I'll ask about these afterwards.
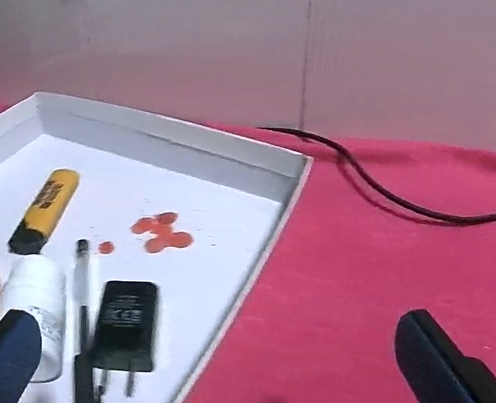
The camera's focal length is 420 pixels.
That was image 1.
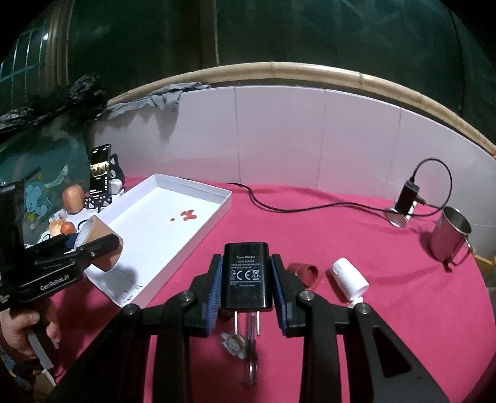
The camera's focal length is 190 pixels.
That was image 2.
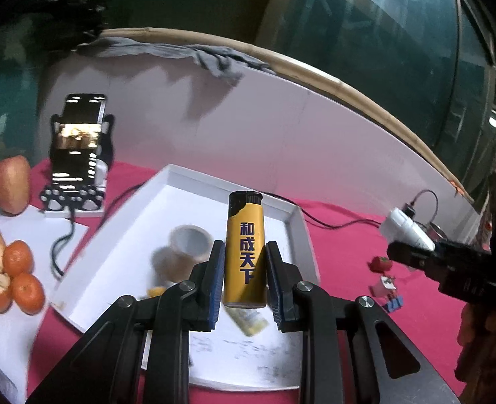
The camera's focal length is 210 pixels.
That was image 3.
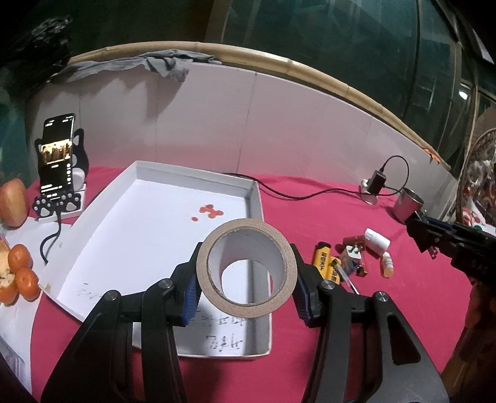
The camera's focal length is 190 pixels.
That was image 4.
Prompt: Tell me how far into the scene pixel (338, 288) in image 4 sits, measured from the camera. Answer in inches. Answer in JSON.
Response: {"result_in": 2.8}

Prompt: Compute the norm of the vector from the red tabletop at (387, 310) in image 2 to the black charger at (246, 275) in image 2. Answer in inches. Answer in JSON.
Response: {"result_in": 9.9}

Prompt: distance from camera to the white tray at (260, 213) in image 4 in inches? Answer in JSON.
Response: {"result_in": 11.5}

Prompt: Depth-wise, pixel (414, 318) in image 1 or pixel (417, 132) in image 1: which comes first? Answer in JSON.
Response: {"result": "pixel (414, 318) in image 1"}

